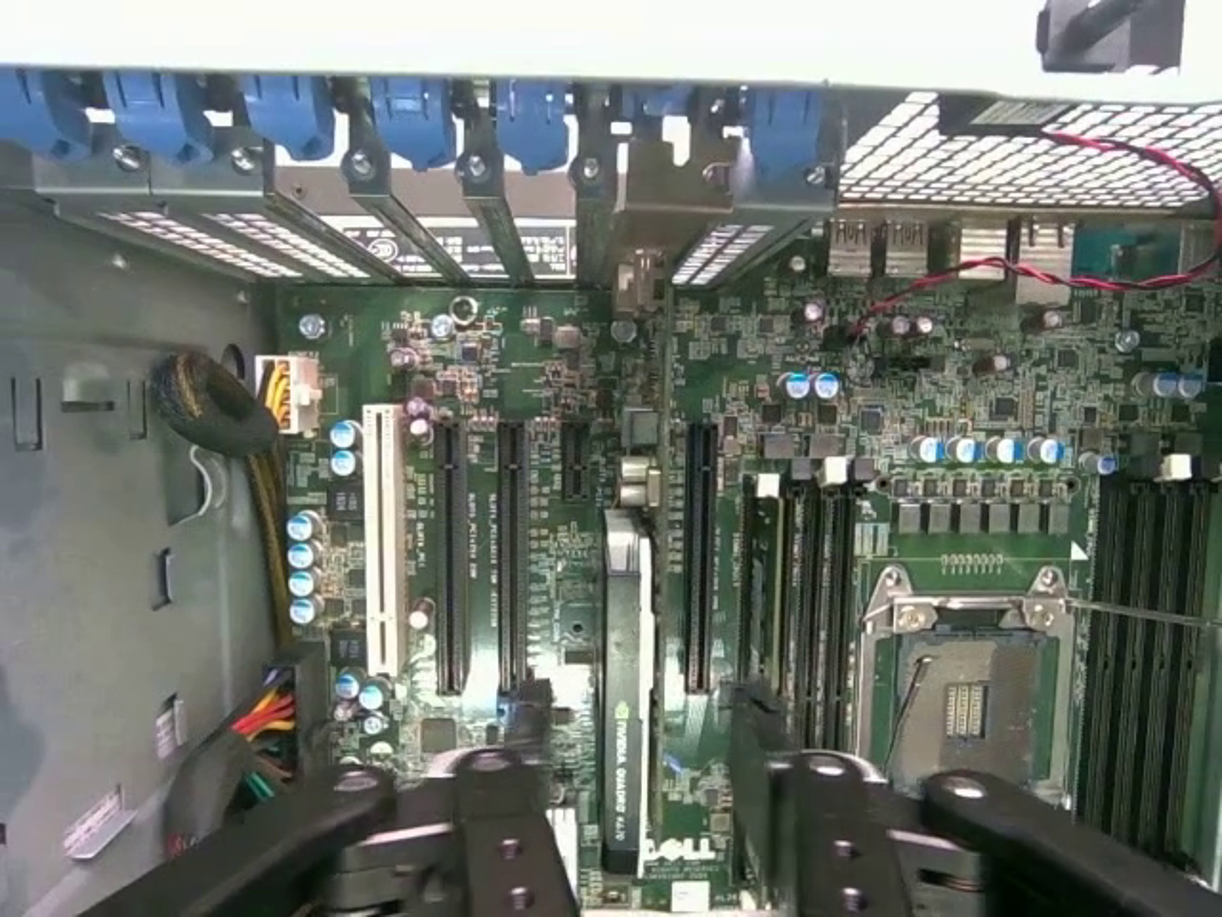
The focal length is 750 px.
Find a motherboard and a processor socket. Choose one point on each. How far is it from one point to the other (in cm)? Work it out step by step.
Motherboard: at (953, 383), depth: about 25.1 cm
Processor socket: at (972, 700), depth: about 26.0 cm
Offset in the image plane: about 11.0 cm
Depth offset = 26.0 - 25.1 = 0.9 cm
Total distance = sqrt(offset in the image plane^2 + depth offset^2) = sqrt(11.0^2 + 0.9^2) = 11.0 cm
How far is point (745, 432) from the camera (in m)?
0.250
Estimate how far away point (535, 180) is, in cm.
13.6
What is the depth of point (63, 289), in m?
0.149
